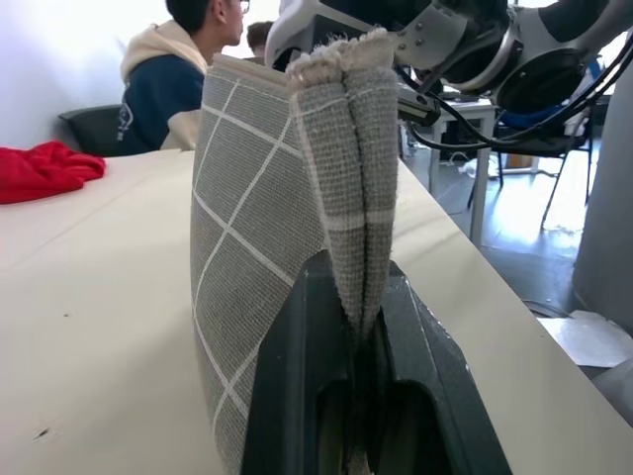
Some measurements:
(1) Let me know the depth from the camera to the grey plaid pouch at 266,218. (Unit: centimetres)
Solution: About 11.8 cm.
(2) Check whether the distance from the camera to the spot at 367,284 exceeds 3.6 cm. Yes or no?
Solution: Yes.
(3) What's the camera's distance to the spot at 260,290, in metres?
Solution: About 0.112 m.
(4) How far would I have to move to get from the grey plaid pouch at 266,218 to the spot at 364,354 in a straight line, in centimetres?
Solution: About 6.3 cm.
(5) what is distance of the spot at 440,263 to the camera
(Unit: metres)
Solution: About 0.310 m.
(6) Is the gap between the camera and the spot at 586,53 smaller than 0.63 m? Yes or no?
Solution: Yes.
